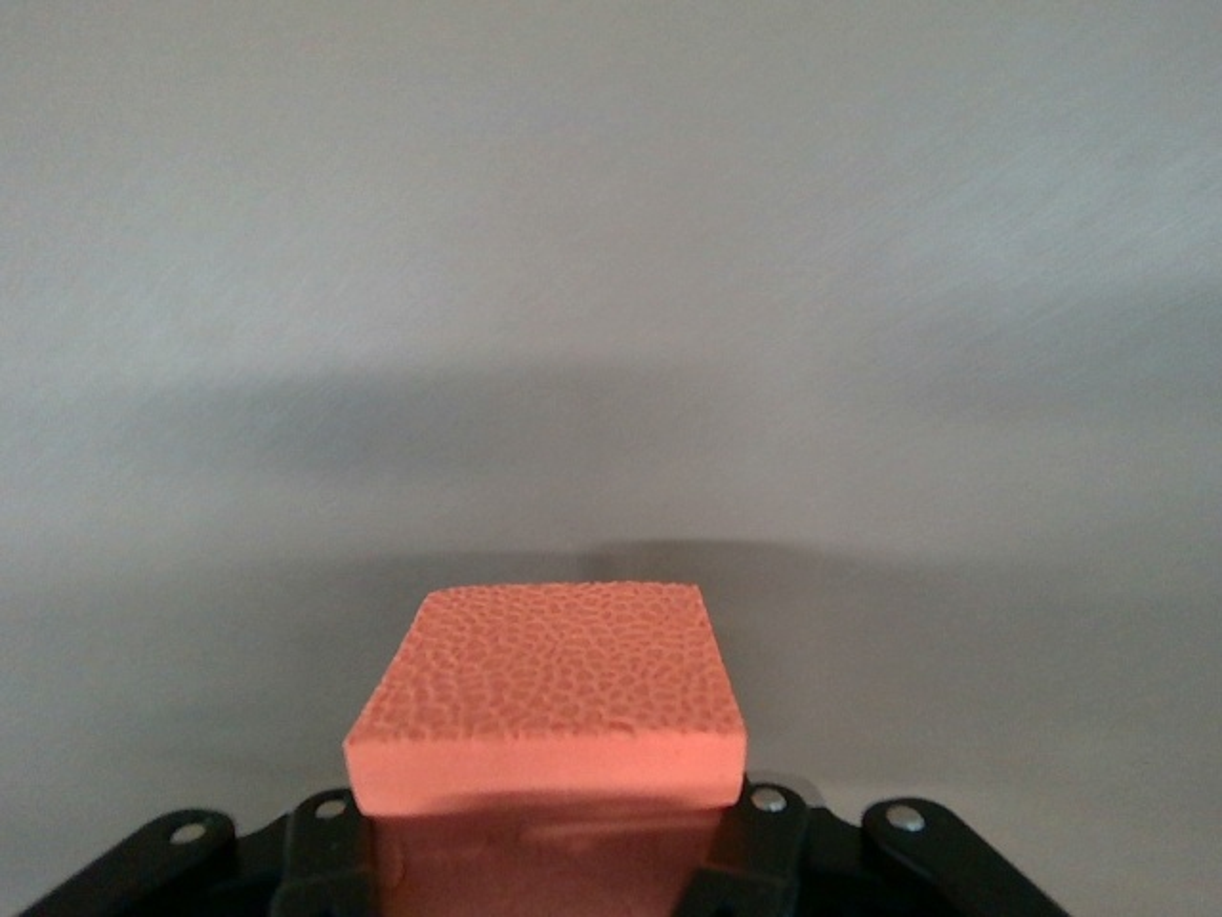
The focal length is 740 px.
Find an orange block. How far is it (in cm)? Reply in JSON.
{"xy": [554, 696], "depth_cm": 12.0}
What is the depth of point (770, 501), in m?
0.195
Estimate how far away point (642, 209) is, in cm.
18.4
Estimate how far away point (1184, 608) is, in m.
0.183
